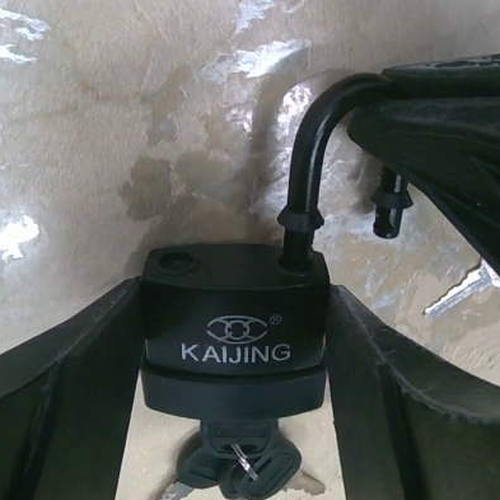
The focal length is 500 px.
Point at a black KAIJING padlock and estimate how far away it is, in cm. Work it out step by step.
Location: (232, 321)
Opposite edges: (234, 244), (234, 419)
Size in the image = 419 − 244 = 175 px
True size ≈ 5.1 cm
Distance from the camera = focal length × true size ÷ size in the image = 500 × 5.1 ÷ 175 = 14.6 cm
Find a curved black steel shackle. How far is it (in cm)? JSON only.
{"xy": [353, 92], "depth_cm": 12.8}
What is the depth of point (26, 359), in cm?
8.5
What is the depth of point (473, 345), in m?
0.21
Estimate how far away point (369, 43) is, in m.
0.14
